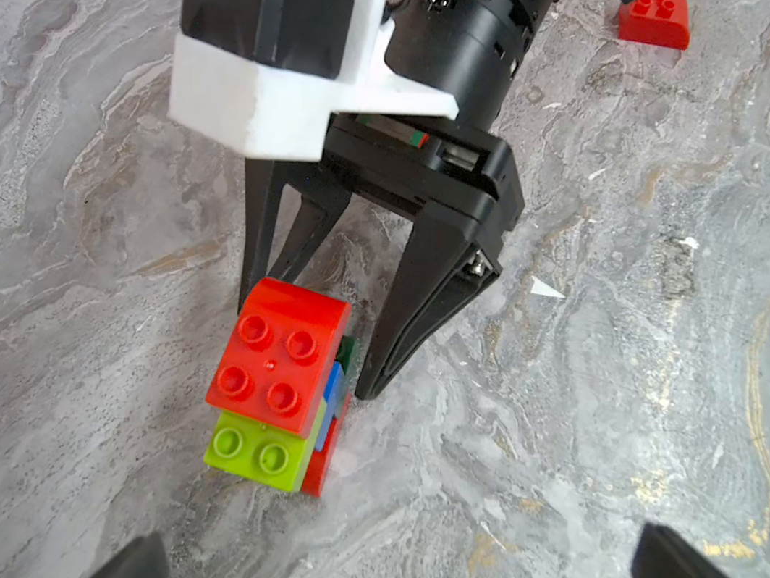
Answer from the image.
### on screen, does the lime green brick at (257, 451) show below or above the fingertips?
above

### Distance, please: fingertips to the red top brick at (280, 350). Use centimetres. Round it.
~8 centimeters

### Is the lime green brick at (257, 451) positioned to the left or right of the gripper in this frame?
left

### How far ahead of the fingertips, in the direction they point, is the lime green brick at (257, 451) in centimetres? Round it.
~6 centimeters

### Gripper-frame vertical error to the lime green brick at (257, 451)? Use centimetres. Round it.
3 centimeters down

